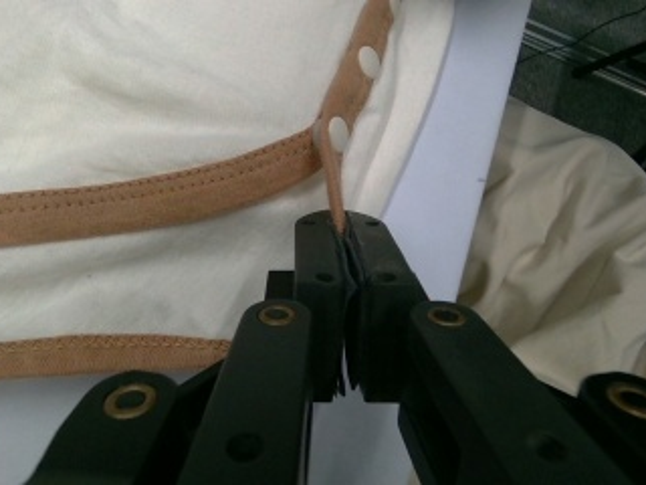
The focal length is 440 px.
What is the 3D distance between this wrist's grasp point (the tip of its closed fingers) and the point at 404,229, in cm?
1.7

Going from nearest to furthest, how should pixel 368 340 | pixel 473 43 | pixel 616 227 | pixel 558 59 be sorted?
pixel 368 340
pixel 473 43
pixel 616 227
pixel 558 59

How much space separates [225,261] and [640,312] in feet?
0.64

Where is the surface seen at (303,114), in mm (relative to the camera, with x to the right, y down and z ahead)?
(-6, -36, 124)

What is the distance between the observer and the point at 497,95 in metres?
0.15

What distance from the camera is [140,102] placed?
0.12 metres

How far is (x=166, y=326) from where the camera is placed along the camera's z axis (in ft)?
0.34

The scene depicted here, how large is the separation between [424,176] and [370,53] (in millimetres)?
40

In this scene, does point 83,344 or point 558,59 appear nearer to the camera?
point 83,344

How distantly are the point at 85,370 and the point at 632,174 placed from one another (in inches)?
12.29

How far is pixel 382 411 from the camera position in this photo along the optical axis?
97 mm

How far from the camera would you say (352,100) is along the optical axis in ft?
0.41

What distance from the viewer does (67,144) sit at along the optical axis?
0.355ft

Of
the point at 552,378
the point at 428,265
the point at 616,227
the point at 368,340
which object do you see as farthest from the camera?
the point at 616,227

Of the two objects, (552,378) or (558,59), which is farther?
(558,59)

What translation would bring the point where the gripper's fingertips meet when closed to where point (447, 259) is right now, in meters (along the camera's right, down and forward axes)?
(0.027, 0.002, 0.005)

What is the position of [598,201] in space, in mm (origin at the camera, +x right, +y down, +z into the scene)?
(155, -23, 252)

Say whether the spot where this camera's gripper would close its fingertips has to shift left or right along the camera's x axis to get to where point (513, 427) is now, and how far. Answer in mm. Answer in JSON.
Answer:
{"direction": "right", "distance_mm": 17}

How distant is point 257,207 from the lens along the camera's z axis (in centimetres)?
11.8

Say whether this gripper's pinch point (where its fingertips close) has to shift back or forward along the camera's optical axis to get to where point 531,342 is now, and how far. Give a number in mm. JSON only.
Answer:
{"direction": "forward", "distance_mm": 96}

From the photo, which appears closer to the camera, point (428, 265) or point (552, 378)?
point (428, 265)

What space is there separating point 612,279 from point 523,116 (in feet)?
0.38

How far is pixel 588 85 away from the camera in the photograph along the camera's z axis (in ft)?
3.39

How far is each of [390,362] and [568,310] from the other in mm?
177

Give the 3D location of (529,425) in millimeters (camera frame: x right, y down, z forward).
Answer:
(24, 21, 52)

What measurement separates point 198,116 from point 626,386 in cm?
10.8

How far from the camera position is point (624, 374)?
0.208ft
